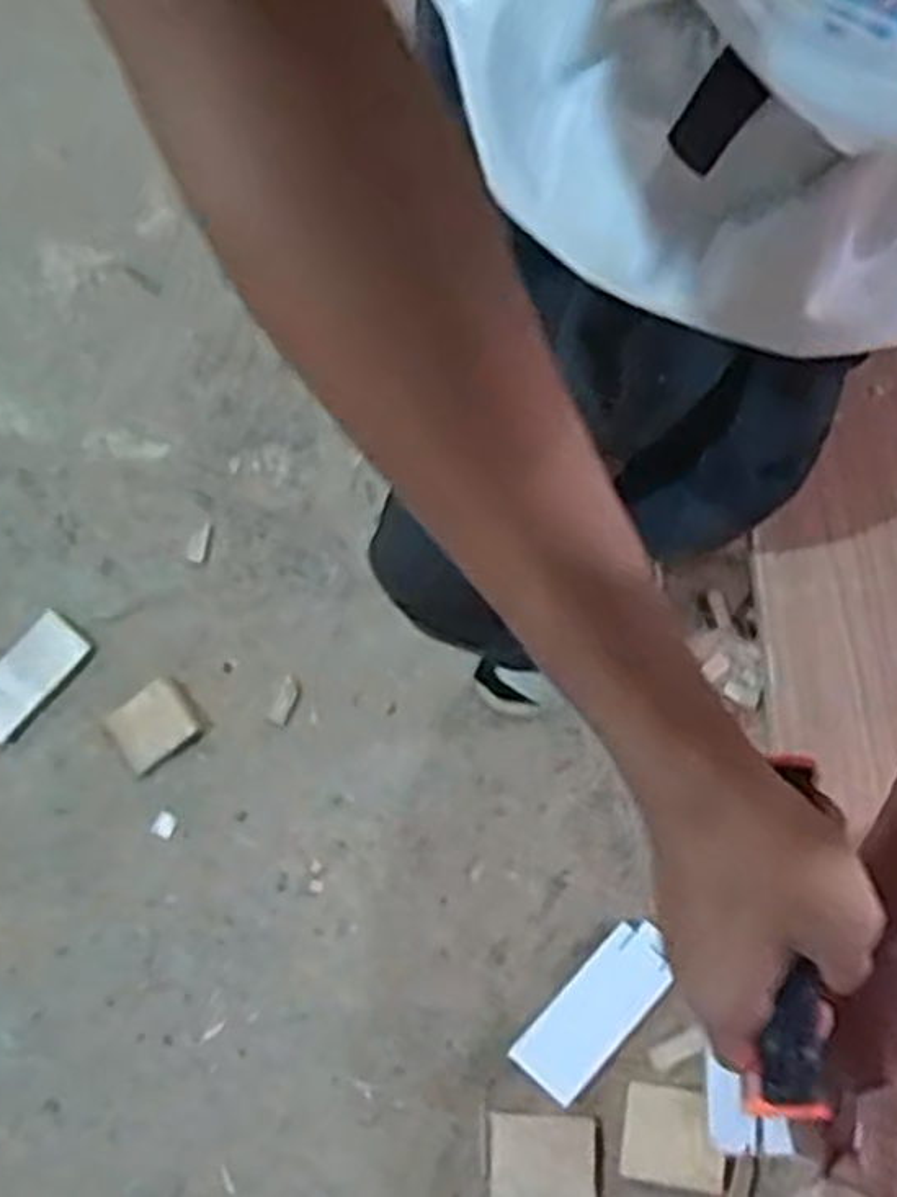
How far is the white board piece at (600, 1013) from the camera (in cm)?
126.1
